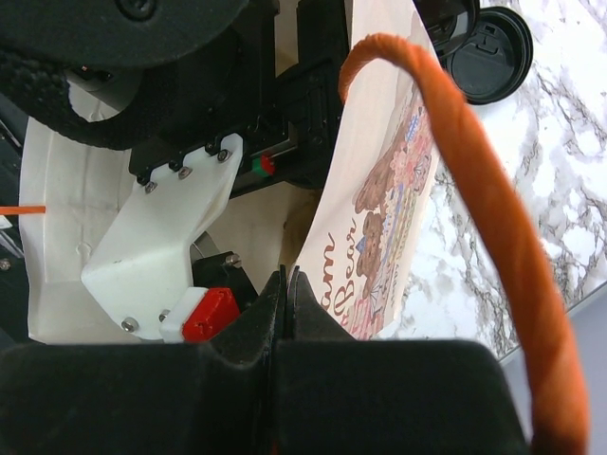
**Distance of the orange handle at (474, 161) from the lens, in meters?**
0.060 m.

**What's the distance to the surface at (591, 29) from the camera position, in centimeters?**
42.4 cm.

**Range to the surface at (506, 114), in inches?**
16.7 in.

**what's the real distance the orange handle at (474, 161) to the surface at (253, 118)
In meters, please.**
0.093 m.

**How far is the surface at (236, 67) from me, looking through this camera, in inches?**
5.8 in.

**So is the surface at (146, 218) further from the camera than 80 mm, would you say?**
Yes.

